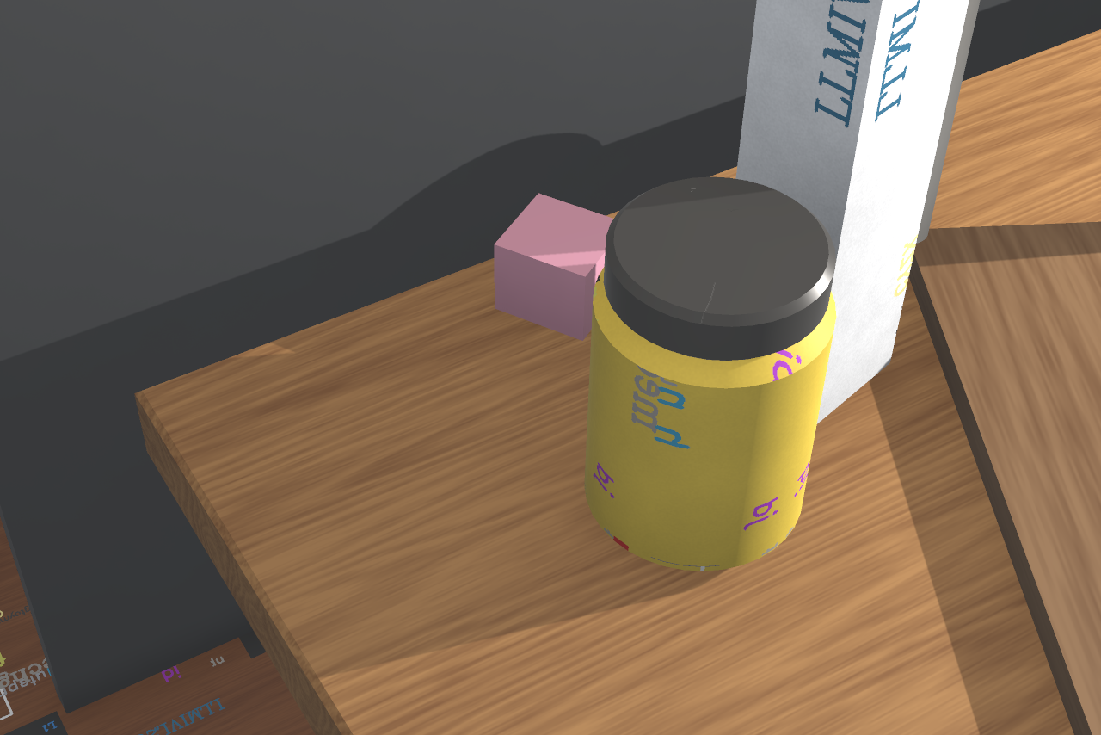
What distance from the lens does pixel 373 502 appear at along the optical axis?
0.480 meters

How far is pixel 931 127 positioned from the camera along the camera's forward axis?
1.497ft

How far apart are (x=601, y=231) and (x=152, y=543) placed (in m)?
0.641

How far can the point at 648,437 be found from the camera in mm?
427

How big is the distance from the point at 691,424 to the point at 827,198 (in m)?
0.075

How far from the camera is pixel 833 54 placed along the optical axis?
41.7 centimetres

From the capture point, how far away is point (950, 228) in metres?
0.557

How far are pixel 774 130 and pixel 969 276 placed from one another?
125mm

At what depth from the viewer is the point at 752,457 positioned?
0.427 m

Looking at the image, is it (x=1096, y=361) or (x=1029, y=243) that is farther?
(x=1029, y=243)

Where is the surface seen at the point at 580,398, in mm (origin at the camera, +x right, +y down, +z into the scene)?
(9, 9, 511)

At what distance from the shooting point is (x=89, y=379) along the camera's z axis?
97.2 cm

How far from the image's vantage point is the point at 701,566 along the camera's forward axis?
45.4cm

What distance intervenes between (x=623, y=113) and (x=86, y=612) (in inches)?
18.69

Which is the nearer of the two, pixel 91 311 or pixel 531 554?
pixel 531 554

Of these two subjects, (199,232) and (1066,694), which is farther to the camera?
(199,232)

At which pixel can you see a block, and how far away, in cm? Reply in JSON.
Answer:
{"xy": [551, 265], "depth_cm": 51.5}

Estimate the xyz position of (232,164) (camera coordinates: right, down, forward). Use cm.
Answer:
(-17.6, -11.2, 93.1)
